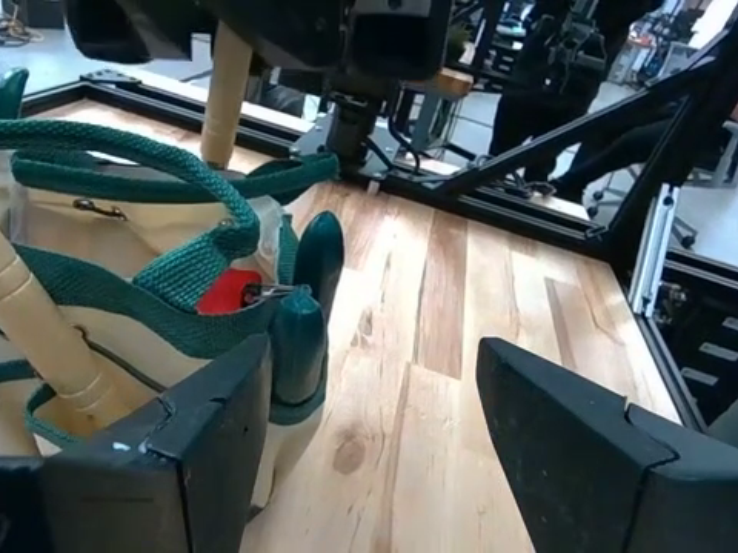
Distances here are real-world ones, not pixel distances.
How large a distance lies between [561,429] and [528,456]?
13 mm

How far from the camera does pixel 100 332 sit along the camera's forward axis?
14.0 cm

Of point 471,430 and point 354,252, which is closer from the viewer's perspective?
point 471,430

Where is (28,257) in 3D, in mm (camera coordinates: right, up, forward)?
(-95, 5, 130)

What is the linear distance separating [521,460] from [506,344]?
22mm

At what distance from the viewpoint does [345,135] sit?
629mm

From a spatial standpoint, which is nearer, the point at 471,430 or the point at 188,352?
the point at 188,352

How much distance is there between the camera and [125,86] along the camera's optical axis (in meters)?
0.689

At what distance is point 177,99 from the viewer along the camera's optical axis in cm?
70.1

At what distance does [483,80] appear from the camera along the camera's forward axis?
1.738 metres

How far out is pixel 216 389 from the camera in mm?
77

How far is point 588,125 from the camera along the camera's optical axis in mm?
582

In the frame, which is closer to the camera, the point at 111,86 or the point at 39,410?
the point at 39,410

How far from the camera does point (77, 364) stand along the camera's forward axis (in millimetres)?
138

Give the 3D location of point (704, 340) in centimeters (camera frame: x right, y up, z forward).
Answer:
(43.6, -8.4, 67.9)

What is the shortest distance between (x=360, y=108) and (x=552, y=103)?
1.244 meters

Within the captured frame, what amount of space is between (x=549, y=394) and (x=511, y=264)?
520 mm
